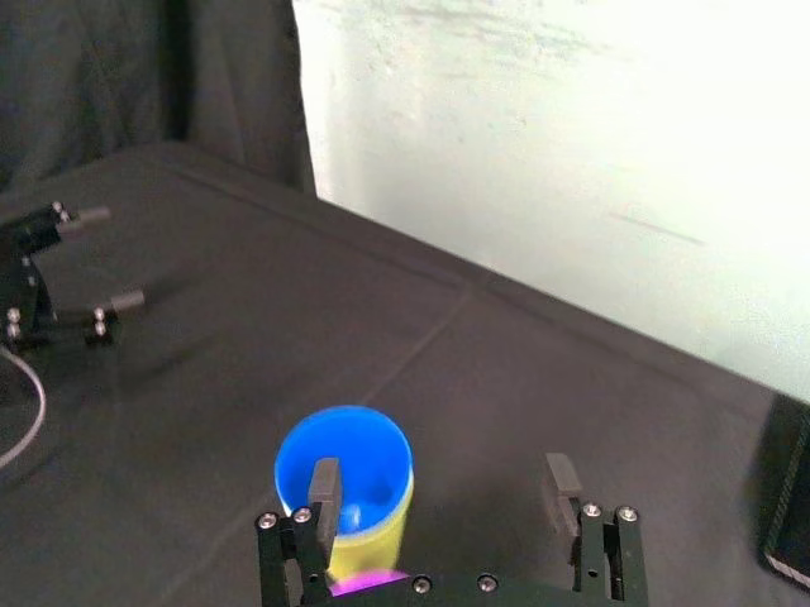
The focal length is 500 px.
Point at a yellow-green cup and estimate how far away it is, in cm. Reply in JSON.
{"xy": [370, 445], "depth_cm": 26.4}
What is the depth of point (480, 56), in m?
0.671
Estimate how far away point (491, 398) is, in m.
0.378
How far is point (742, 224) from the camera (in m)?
0.567
